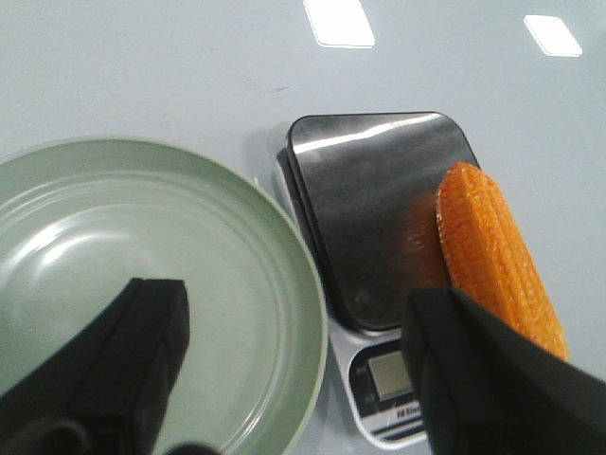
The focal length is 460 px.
Depth estimate for the point at (x=125, y=349), please.
3.4 inches.
Depth estimate for the point at (x=158, y=186), please.
10.6 inches.
Depth estimate for the point at (x=395, y=252), please.
10.6 inches.
Depth estimate for the point at (x=420, y=423), please.
9.6 inches.
Depth estimate for the point at (x=369, y=275), please.
10.1 inches.
Depth estimate for the point at (x=522, y=87), please.
17.7 inches.
please estimate depth for the point at (x=323, y=431)
9.7 inches.
Distance of the point at (x=369, y=275) relative to the point at (x=323, y=431)?
3.3 inches.
